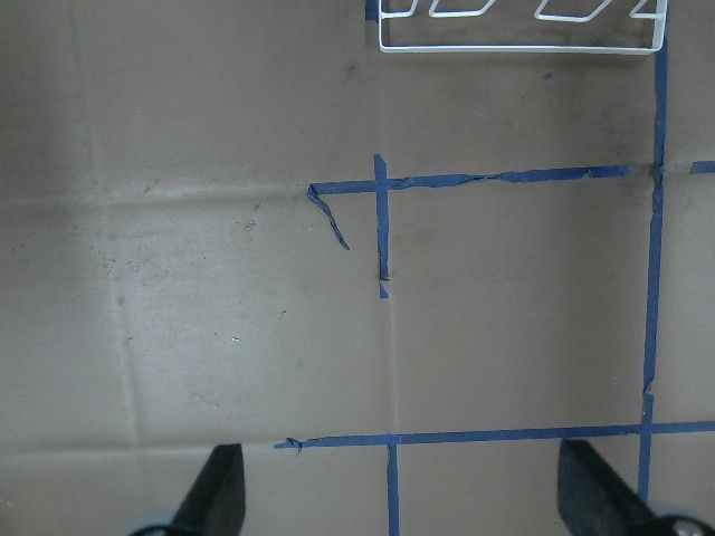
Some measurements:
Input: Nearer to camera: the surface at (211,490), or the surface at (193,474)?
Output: The surface at (211,490)
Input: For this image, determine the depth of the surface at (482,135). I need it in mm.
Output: Approx. 446 millimetres
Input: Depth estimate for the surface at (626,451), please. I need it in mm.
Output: Approx. 492 millimetres
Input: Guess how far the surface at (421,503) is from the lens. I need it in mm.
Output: Approx. 507 millimetres
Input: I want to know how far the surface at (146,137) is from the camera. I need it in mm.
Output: Approx. 453 millimetres
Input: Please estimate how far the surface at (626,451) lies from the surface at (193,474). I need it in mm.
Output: Approx. 417 millimetres
